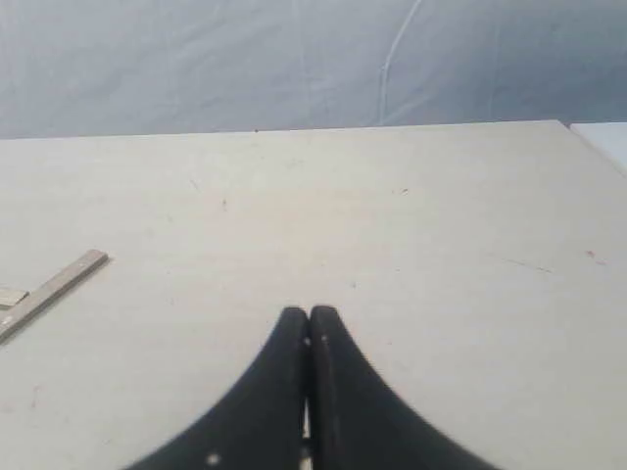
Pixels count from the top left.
Distance, the spot at 598,214 to the spot at 178,417 (cm)? No need to be exact.
Answer:
Approximately 42cm
Is the spot at 312,294 at a shallower depth than the spot at 458,437?
Answer:
No
What's the camera's distance to the spot at 598,214 (cm)? No need to be exact.
Answer:
Approximately 48cm
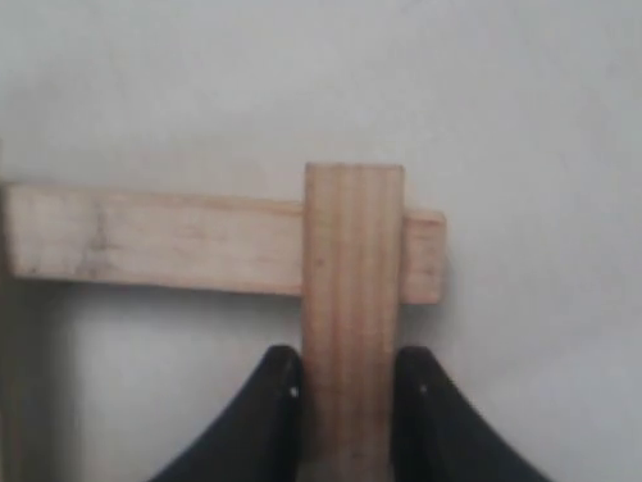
Distance, the spot at 185,389 to the spot at 545,100 (cm)? No need to be exact.
Answer:
Approximately 10cm
What's the camera's distance to the spot at 126,71 (cm)? No need to be exact.
Answer:
Approximately 13cm
